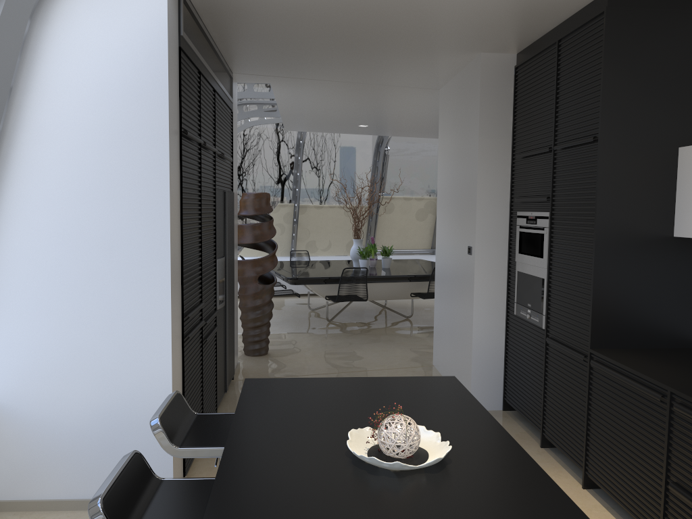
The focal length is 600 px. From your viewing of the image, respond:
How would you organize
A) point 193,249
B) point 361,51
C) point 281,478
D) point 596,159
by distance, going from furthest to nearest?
1. point 361,51
2. point 193,249
3. point 596,159
4. point 281,478

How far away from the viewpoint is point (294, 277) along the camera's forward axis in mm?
7822

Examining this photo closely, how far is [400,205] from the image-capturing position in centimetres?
1196

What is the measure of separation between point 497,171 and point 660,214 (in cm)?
154

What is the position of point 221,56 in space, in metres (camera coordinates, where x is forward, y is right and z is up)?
(4.85, -1.00, 1.64)

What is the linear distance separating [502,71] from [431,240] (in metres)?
7.81

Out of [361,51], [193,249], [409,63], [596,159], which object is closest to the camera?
[596,159]

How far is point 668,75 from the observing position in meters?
3.42

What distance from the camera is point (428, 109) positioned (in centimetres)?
741

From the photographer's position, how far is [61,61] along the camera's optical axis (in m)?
3.08

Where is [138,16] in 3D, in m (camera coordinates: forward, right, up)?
(3.08, -1.07, 1.25)

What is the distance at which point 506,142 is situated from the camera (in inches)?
189

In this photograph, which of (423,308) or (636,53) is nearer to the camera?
(636,53)

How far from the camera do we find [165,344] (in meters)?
3.23

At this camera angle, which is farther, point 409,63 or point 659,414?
point 409,63

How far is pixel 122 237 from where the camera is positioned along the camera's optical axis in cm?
317

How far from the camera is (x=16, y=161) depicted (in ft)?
10.2

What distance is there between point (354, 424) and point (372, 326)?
6.33 m

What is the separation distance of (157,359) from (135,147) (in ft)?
3.73

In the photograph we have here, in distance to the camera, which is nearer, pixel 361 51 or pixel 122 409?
pixel 122 409

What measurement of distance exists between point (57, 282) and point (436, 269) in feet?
13.1

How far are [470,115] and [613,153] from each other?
69.8 inches

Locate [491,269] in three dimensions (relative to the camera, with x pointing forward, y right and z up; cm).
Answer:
(489, 119, -8)
